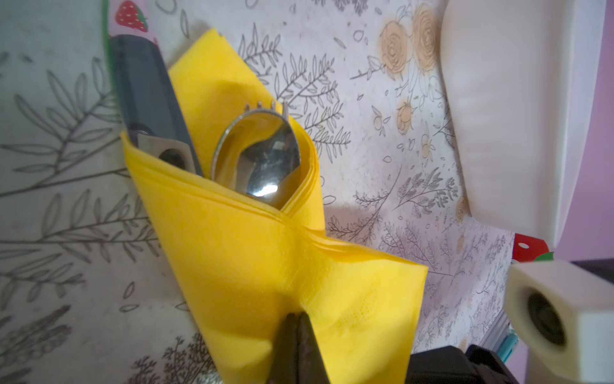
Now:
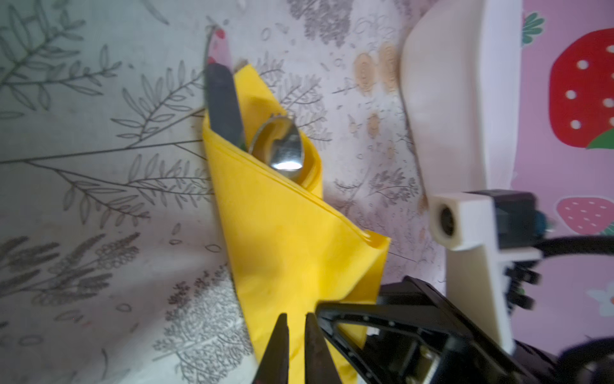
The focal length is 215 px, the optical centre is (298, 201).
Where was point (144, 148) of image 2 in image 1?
[65, 185]
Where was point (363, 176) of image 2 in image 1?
[391, 183]
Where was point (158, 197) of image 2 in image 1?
[96, 251]
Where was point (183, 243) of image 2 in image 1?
[141, 307]
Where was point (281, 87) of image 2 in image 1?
[278, 75]
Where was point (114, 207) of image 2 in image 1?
[21, 276]
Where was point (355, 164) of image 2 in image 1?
[381, 170]
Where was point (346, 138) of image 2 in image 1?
[370, 138]
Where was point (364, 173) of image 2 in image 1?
[392, 179]
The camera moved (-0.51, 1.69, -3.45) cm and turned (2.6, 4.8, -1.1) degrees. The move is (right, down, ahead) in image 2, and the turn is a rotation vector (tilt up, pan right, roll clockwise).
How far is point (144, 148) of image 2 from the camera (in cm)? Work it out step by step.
In image 1: (65, 185)
Lens distortion: small
Without the rotation = (65, 185) rotated by (-2.6, -4.8, 1.1) degrees = (23, 189)
Parallax in x = 23 - 144 = -121 px
Pixels from centre = 23 - 298 = -275 px
Depth = (focal length * move right - pixels from centre * move ahead) / parallax = (215 * (-0.51) - (-275) * (-3.45)) / (-121) = (-109.65 - 948.75) / (-121) = -1058.4 / (-121) = 8.7 cm
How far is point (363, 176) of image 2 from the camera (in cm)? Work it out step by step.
In image 1: (391, 183)
Lens distortion: small
Without the rotation = (391, 183) rotated by (-2.6, -4.8, 1.1) degrees = (370, 195)
Parallax in y = 195 - 176 = 19 px
Pixels from centre = 195 - 201 = -6 px
Depth = (focal length * move down - pixels from centre * move ahead) / parallax = (215 * 1.69 - (-6) * (-3.45)) / 19 = (363.35 - 20.7) / 19 = 342.65 / 19 = 18.0 cm
